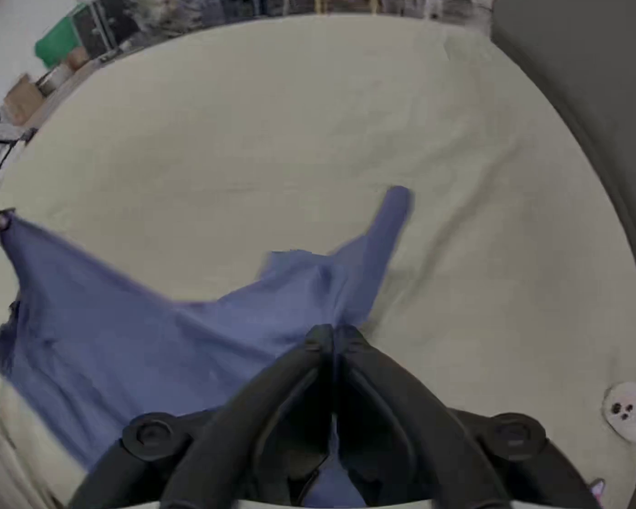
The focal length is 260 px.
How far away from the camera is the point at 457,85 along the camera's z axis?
39.6 centimetres

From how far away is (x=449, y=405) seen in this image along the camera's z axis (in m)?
0.191

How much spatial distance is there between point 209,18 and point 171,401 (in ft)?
13.950

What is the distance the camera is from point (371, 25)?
1.951 ft

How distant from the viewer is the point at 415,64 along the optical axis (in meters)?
0.441

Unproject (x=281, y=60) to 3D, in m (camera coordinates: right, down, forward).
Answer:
(-0.092, -0.447, 0.489)

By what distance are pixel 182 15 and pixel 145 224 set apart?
3997 mm

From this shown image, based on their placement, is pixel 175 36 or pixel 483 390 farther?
pixel 175 36

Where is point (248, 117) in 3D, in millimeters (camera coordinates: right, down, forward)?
(-121, -225, 385)

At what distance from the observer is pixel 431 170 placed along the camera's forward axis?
0.302m

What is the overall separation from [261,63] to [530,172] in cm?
60.4

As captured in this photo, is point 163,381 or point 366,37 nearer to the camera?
point 163,381

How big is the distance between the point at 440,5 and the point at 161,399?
396.0 centimetres

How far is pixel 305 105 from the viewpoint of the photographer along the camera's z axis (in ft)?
1.266

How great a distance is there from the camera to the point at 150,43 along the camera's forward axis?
8.038 ft

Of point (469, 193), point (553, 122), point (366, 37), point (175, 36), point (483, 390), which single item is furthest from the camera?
point (175, 36)

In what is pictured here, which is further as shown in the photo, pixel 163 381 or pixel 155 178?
pixel 155 178

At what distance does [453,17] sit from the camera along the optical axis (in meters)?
2.181

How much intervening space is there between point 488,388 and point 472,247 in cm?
14.9

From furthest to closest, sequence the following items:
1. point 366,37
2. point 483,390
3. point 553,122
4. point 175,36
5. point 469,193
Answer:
1. point 175,36
2. point 366,37
3. point 553,122
4. point 469,193
5. point 483,390

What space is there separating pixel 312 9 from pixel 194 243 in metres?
3.626

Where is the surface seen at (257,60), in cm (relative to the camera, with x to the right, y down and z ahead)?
(-15.6, -46.5, 50.5)

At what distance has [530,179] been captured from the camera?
0.927 feet
